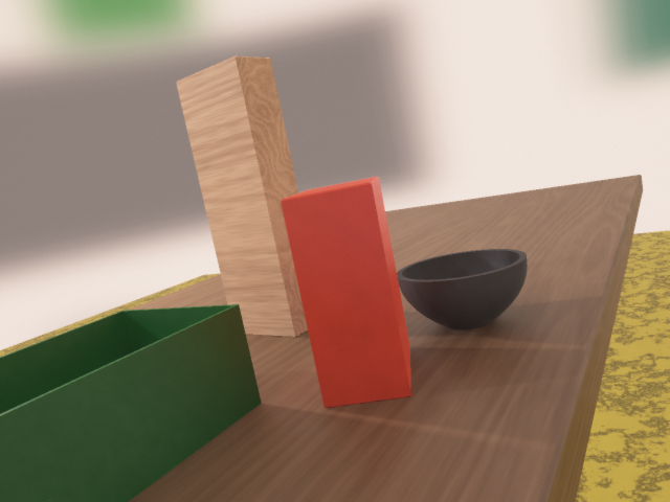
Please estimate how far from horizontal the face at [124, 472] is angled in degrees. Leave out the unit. 90
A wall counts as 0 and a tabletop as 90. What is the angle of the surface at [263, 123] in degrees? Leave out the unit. 0
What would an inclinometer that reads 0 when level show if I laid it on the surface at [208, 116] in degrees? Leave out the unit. 90
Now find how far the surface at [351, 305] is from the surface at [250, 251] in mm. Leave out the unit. 164
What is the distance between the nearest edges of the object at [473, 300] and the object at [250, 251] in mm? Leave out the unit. 75
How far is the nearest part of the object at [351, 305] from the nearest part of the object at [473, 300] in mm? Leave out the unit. 9
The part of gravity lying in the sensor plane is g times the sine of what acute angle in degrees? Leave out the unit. 82
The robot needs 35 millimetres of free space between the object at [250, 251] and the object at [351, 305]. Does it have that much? yep
